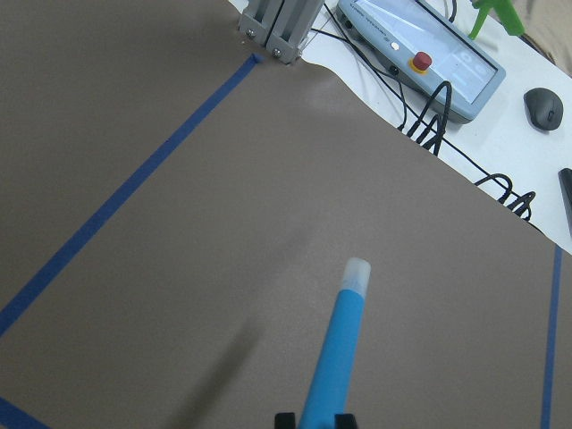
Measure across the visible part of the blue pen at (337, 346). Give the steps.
Physical size ≈ 1.4 cm
Edges: (324, 342), (354, 351)
Size in the image = √((354 − 324)² + (351 − 342)²) = 31 px
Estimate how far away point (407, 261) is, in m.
0.38
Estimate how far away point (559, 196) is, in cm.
72.8
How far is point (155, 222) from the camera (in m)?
0.31
